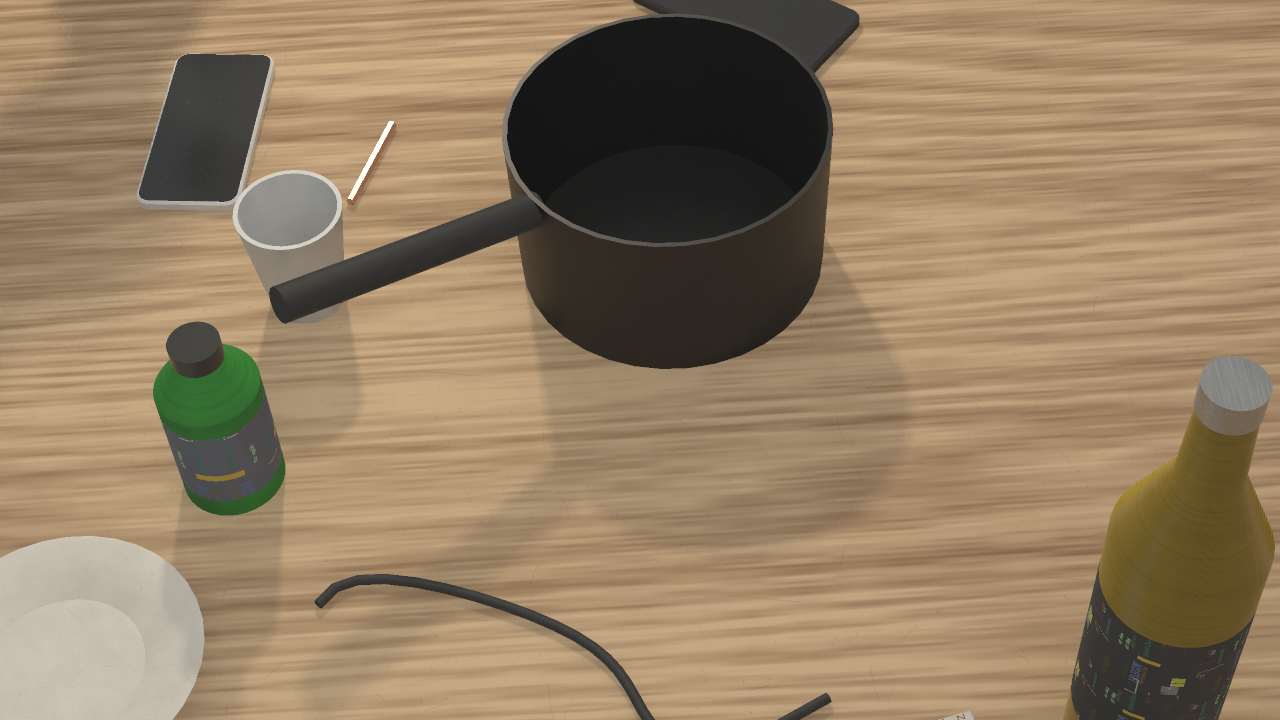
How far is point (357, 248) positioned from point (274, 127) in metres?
0.13

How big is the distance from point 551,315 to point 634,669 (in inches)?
10.04

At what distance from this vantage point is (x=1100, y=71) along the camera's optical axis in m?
1.45

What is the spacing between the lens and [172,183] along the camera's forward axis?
1.40 meters

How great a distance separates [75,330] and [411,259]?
0.27 meters

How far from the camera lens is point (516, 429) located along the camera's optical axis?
1.27 m

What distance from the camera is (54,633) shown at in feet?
3.88

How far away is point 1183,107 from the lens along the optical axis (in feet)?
4.66

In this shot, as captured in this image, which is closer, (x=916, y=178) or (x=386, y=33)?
(x=916, y=178)

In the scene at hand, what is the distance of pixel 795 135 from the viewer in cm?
134.2

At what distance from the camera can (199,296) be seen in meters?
1.35

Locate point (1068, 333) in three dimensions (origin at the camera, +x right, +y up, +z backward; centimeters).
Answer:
(26.6, 1.6, -129.9)

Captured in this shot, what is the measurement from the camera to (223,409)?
3.838 feet

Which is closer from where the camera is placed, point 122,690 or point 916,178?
point 122,690

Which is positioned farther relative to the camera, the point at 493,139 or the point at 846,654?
the point at 493,139

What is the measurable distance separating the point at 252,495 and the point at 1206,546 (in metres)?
0.56

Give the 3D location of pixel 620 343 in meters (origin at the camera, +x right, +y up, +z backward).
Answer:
(-0.012, 0.010, -1.282)
